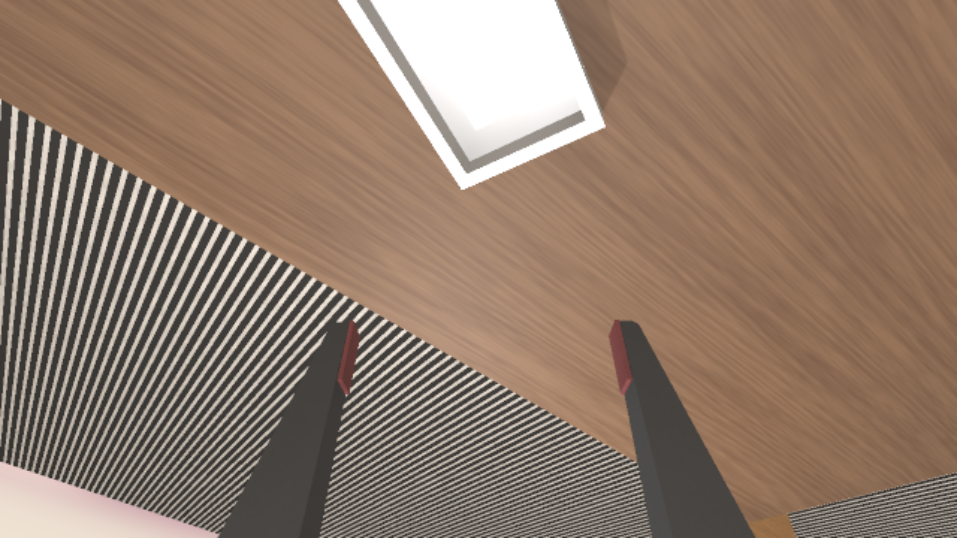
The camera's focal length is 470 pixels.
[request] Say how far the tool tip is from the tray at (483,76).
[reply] 15.6 centimeters.
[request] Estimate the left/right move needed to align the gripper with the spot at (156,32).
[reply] Left by 16.4 centimeters.
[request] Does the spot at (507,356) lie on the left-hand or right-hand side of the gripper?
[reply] Right.
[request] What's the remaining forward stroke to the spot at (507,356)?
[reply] 12.4 centimeters.
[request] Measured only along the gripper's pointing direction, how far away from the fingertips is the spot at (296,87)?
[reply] 16.7 centimeters.
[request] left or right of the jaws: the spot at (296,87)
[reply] Left.
